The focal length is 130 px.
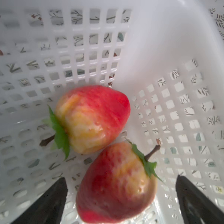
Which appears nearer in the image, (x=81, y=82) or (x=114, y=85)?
(x=81, y=82)

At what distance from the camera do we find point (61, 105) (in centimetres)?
10.3

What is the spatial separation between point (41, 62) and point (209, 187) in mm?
165

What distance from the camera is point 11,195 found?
0.394 feet

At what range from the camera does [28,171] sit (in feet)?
0.413

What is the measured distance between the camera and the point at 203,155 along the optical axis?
0.339ft

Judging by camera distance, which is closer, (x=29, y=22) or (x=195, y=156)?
(x=29, y=22)

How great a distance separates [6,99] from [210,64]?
0.509ft

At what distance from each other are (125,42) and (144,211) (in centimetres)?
17.5

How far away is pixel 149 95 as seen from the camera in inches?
5.26

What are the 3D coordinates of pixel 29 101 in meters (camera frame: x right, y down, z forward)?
(-0.071, -0.009, 0.116)

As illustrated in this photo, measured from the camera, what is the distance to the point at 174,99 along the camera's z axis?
0.363 feet

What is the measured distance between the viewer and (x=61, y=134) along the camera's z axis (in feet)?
0.337

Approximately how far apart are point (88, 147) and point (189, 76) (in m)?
0.096

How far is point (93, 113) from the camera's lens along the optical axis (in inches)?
3.87

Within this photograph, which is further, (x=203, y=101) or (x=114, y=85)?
(x=114, y=85)

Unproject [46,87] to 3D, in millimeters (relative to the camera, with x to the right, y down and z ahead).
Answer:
(-54, -19, 108)
